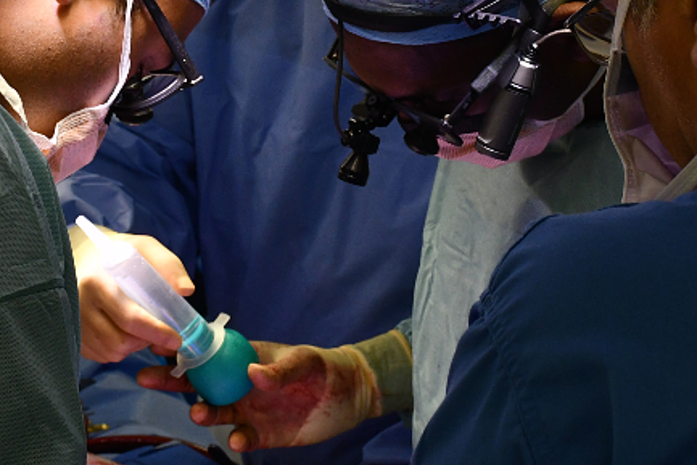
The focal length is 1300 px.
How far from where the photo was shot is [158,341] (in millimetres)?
2083

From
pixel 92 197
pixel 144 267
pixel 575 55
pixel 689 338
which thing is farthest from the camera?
pixel 92 197

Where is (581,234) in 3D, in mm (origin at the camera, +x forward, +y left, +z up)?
(943, -169, -1)

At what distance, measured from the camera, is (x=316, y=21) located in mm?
2513

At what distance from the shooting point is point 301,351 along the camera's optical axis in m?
2.14

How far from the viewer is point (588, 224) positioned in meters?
0.95

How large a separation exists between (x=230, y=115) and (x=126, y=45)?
0.94 m

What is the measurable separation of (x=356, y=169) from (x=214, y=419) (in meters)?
0.52

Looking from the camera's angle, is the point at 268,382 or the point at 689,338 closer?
the point at 689,338

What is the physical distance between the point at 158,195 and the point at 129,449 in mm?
577

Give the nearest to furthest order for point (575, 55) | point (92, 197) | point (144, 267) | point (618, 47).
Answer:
point (618, 47) < point (575, 55) < point (144, 267) < point (92, 197)

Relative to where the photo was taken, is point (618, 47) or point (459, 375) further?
point (618, 47)

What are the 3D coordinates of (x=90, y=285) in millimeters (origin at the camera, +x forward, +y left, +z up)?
(2106, 416, -85)

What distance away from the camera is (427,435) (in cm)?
103

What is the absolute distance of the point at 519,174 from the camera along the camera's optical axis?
194 cm

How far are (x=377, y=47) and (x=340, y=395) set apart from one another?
0.66 metres

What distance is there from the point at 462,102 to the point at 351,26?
19 centimetres

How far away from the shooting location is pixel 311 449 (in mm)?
2318

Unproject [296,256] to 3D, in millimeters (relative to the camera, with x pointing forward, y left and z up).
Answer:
(2441, 97, -45)

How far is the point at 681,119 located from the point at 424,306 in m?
0.99

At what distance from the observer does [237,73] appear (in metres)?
2.58

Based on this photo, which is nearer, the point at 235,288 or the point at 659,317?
the point at 659,317

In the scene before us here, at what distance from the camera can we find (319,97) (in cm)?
246
